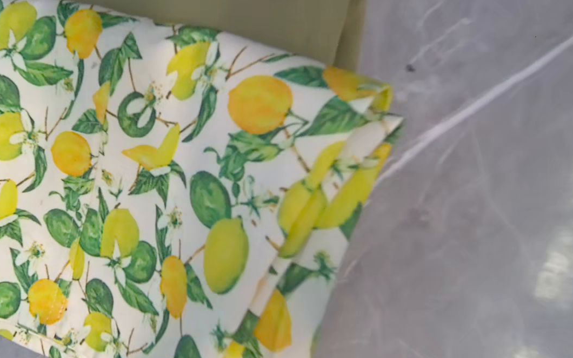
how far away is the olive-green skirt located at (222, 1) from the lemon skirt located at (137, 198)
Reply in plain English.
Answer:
The distance separating the lemon skirt located at (137, 198) and the olive-green skirt located at (222, 1) is roughly 9.4 centimeters.
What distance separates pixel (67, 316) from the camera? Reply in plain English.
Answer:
The z-distance from the camera to pixel (67, 316) is 17.8 centimeters.
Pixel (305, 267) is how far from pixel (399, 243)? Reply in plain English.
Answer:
In the real scene, pixel (399, 243) and pixel (305, 267) are separated by 6.2 centimeters, point to point.
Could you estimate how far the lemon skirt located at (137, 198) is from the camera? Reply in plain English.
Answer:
The lemon skirt located at (137, 198) sits 15.7 centimeters from the camera.
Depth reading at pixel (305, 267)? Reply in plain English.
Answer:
From where the picture was taken, pixel (305, 267) is about 12.7 centimeters away.
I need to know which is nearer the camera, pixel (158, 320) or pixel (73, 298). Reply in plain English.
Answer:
Comparing how far pixel (158, 320) and pixel (73, 298) are from the camera, the nearer is pixel (158, 320).
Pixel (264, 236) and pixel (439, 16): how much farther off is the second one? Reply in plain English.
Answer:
Relative to the camera, pixel (439, 16) is deeper than pixel (264, 236) by 3.7 centimeters.
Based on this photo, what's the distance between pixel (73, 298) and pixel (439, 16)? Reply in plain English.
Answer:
The segment joining pixel (73, 298) and pixel (439, 16) has a length of 21.3 centimeters.
